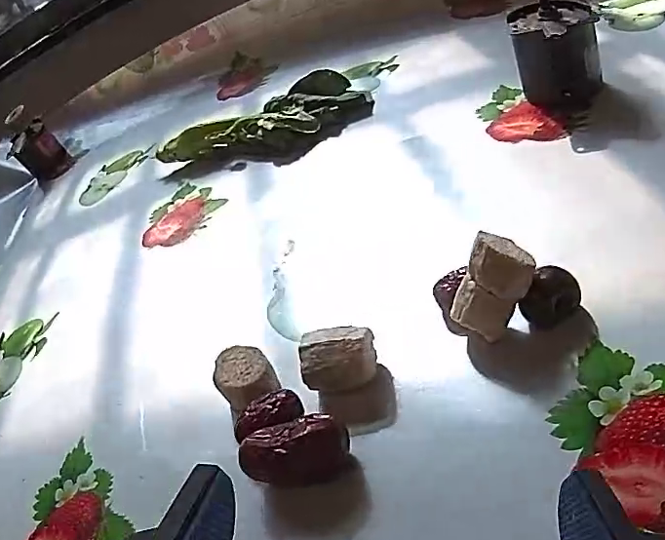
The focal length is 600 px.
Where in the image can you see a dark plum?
[550, 294]

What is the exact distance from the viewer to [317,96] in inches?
18.52

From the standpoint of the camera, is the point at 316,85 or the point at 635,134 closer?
the point at 635,134

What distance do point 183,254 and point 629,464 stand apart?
1.017ft

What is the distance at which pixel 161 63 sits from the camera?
0.699m

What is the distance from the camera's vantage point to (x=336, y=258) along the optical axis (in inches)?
13.07

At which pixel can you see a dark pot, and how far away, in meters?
(553, 49), 0.341 meters

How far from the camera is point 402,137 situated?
407 millimetres

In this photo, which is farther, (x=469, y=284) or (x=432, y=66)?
(x=432, y=66)

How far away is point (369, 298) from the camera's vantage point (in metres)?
0.297

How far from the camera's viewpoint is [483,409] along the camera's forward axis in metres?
0.223

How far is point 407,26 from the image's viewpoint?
0.587 m

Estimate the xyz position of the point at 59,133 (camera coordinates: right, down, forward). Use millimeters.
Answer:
(-381, -194, 759)

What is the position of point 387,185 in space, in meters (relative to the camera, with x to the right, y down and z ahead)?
(0.034, -0.052, 0.368)

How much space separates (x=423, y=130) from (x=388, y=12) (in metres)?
0.265

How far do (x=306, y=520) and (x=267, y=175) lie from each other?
281 mm

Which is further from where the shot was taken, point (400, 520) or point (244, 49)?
point (244, 49)

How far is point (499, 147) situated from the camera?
356 mm

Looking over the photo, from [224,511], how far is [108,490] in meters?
0.196
